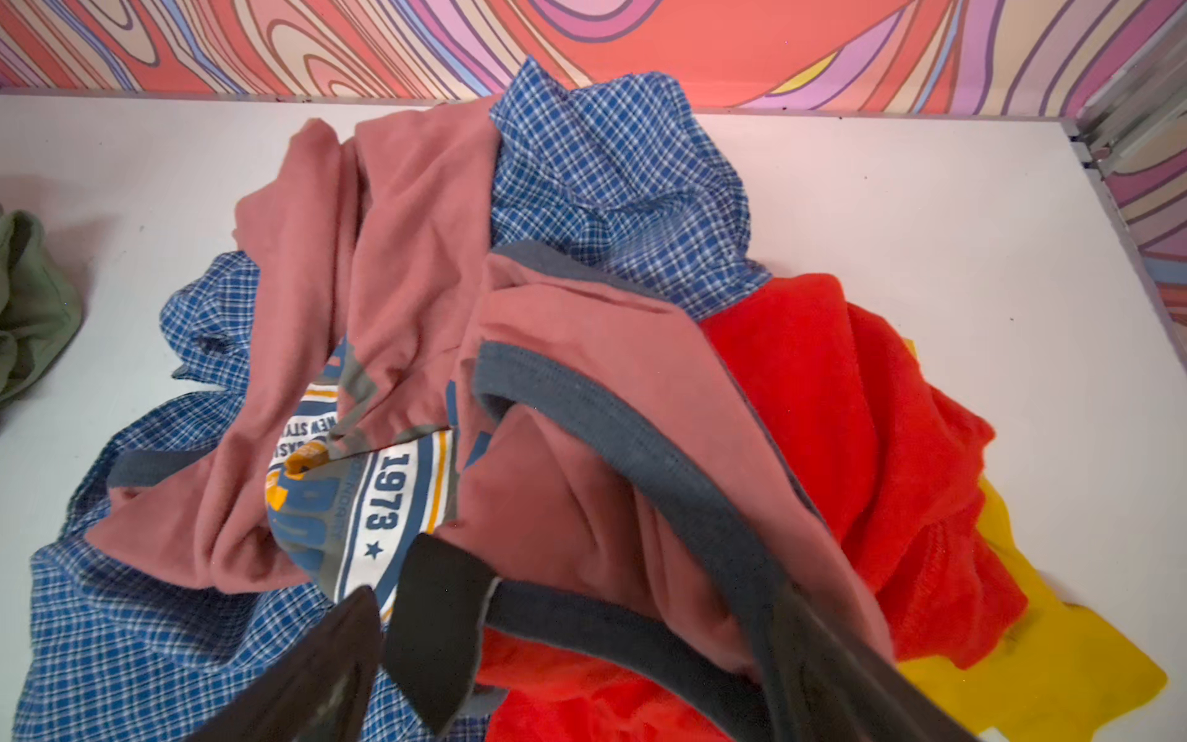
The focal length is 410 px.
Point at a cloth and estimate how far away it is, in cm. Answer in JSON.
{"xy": [616, 181], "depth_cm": 19.1}
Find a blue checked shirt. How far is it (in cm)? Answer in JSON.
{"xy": [146, 650], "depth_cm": 18.7}
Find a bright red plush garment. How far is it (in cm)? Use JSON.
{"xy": [880, 444], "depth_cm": 15.3}
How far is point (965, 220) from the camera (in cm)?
30.9
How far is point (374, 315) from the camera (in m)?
0.19
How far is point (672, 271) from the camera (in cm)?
15.7
